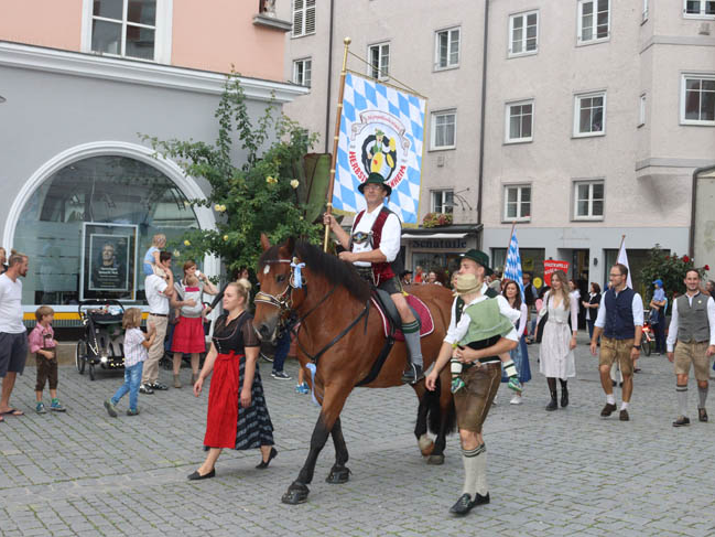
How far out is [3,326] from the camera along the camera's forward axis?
920cm

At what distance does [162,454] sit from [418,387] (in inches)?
101

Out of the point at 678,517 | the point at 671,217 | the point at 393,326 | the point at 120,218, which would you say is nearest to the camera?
the point at 678,517

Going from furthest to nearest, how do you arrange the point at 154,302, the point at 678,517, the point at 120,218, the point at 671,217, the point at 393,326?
the point at 671,217, the point at 120,218, the point at 154,302, the point at 393,326, the point at 678,517

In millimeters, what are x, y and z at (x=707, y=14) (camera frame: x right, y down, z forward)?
(10817, -7824, 24435)

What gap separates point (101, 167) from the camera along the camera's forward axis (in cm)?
1432

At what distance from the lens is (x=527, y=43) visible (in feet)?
95.8

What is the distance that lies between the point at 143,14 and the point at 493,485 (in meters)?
11.3

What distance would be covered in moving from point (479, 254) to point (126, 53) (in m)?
10.3

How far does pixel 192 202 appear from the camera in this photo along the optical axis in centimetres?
1437

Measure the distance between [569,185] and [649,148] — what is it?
3598 mm

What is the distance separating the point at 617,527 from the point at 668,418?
17.3 ft

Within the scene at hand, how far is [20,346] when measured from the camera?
30.7 ft

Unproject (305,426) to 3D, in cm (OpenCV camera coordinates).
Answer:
(-61, 185, 934)

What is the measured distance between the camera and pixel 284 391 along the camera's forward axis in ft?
38.8

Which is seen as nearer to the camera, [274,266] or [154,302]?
[274,266]

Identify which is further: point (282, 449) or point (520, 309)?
point (520, 309)

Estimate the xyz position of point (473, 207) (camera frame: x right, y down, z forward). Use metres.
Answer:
(4.43, -2.32, 30.42)

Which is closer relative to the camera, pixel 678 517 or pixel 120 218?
pixel 678 517

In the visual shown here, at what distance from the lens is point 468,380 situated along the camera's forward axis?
6058 millimetres

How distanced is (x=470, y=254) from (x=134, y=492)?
130 inches

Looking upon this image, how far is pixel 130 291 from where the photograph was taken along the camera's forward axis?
48.1 ft

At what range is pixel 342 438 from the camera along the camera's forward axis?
6955mm
